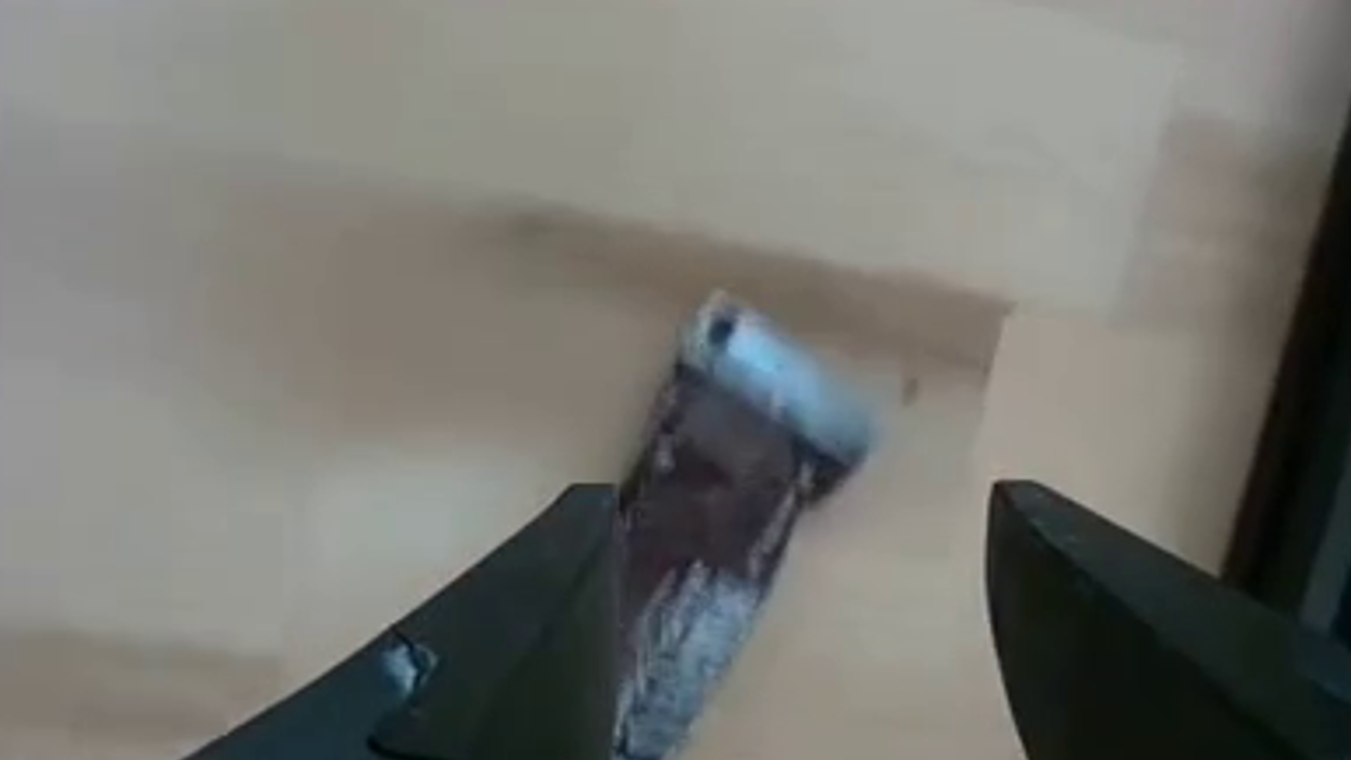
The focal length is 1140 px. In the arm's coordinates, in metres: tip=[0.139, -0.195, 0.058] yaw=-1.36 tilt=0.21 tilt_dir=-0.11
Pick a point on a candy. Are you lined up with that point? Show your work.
Candy: at (705, 541)
Spot straight below the gripper: (764, 405)
Gap right in the picture ≈ -0.009 m
Gap up in the picture ≈ -0.020 m
Picture right, in the arm's axes = (cos(yaw), sin(yaw)) = (cos(-1.36), sin(-1.36)) = (0.209, -0.978)
Picture up, in the arm's axes = (-sin(yaw), cos(yaw)) = (0.978, 0.209)
Move = gap right × picture right + gap up × picture up = -0.009 × (0.209, -0.978) + (-0.020) × (0.978, 0.209) = (-0.021, 0.005) m
New position = tip + move = (0.139, -0.195) + (-0.021, 0.005) = (0.118, -0.190) m
Distance to move = √((-0.021)² + 0.005²) = 0.022 m
Lined up (within 0.02 m)? 0.022 ≥ 0.02, so no
